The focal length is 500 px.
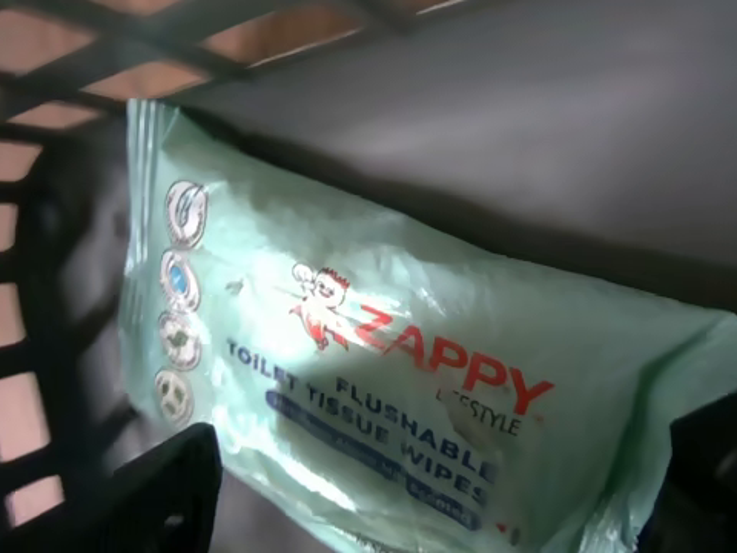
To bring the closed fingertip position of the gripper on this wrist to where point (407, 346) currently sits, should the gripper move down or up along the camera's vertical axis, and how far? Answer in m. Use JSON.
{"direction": "up", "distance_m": 0.022}

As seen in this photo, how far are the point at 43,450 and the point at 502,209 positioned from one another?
165 millimetres

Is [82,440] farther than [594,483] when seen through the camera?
Yes

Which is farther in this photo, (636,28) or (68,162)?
(68,162)

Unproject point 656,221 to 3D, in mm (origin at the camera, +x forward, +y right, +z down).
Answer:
(81, 49, -9)

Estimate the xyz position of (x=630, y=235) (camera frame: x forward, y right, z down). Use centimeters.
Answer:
(8.4, 4.6, -0.7)

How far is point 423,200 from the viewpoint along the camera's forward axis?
10.4 cm

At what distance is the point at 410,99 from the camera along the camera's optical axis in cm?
10.1

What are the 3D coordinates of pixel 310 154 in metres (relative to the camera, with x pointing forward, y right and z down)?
(0.117, -0.013, -0.028)

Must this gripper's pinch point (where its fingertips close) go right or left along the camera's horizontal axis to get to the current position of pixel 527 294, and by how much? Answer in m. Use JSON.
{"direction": "right", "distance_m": 0.018}

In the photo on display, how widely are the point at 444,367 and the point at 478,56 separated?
0.057 metres

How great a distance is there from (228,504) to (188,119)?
114 millimetres

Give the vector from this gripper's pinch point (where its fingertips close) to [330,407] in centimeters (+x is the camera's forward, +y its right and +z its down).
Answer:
(0.0, -1.5, -0.9)

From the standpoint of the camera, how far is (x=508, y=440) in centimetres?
7.8

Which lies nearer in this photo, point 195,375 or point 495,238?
point 495,238

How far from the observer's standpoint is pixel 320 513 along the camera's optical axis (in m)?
0.100

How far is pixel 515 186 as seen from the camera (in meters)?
0.093

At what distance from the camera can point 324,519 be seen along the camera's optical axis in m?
0.100

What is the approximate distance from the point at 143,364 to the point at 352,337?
2.91 inches

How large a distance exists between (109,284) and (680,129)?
0.162 m

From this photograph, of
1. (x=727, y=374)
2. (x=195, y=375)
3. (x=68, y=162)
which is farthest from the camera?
(x=68, y=162)

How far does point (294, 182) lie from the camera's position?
4.28 inches

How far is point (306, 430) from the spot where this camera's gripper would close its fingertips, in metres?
0.021

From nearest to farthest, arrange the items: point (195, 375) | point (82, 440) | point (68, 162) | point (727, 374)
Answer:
point (727, 374) < point (195, 375) < point (68, 162) < point (82, 440)

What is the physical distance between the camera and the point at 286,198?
0.103 metres

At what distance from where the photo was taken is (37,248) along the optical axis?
0.544 ft

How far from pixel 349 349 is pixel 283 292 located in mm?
18
